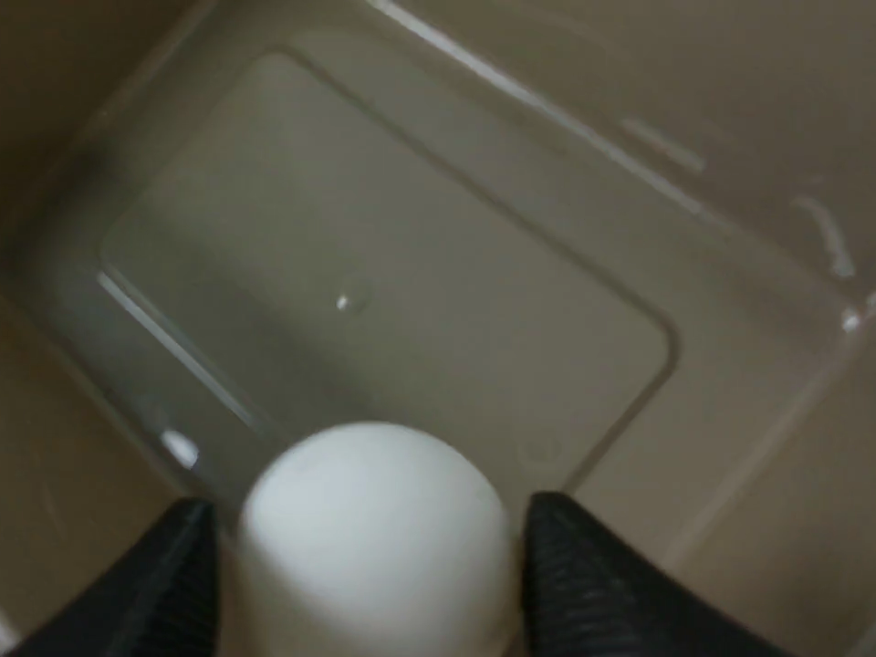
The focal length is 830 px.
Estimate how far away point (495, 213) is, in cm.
26.7
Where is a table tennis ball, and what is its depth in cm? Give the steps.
Location: (378, 539)
Edges: (237, 539), (514, 539)
Span in the image = 514 − 237 = 277 px
Actual span ≈ 3.7 cm
Distance = focal length × actual span / span in the image = 830 × 3.7 / 277 = 11.1 cm
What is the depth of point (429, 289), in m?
0.266
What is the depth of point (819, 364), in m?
0.230
